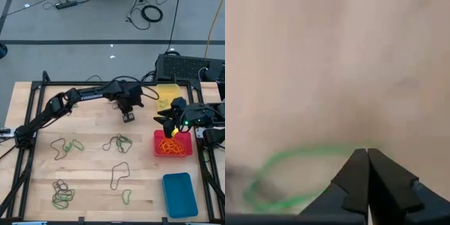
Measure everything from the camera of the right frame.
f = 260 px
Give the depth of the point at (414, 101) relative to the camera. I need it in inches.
About 5.7 in.
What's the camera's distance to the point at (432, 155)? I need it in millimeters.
About 147 mm.
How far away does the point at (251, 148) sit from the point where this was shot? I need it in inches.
About 6.0 in.
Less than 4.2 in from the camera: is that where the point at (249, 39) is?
No.
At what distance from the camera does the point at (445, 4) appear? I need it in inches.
About 5.6 in.
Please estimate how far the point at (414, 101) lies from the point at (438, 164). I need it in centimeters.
About 3.9 cm.
